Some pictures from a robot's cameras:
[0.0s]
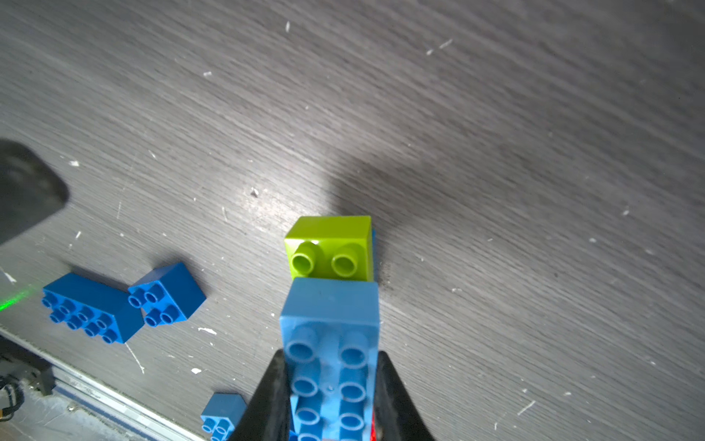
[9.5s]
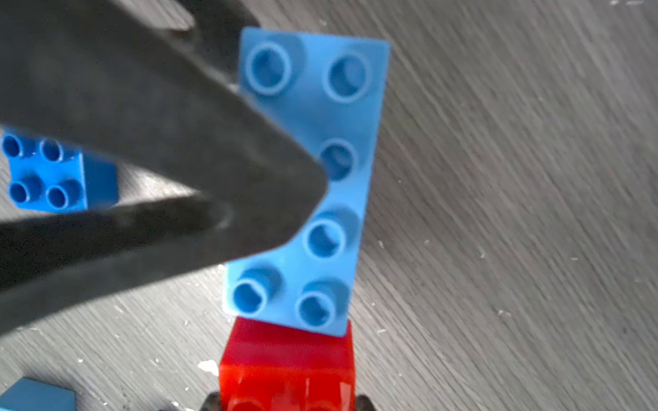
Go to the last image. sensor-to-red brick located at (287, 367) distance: 3 inches
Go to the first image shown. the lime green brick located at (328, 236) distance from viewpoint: 3 inches
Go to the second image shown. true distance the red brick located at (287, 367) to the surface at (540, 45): 5 inches
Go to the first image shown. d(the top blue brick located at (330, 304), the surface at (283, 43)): 4 inches
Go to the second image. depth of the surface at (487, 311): 6 inches
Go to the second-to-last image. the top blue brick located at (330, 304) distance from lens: 3 inches
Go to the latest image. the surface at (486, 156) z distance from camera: 5 inches
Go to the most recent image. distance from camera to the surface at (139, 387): 7 inches
